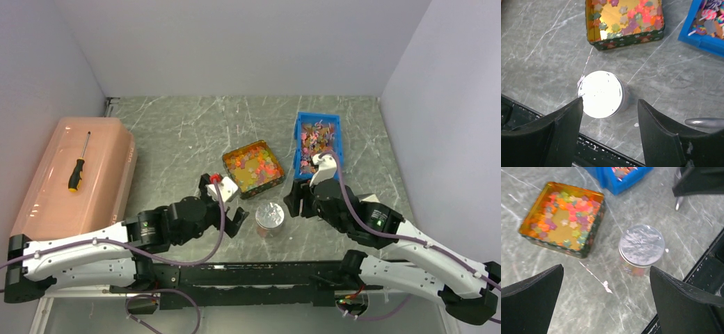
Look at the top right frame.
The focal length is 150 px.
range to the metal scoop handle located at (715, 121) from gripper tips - 22 cm
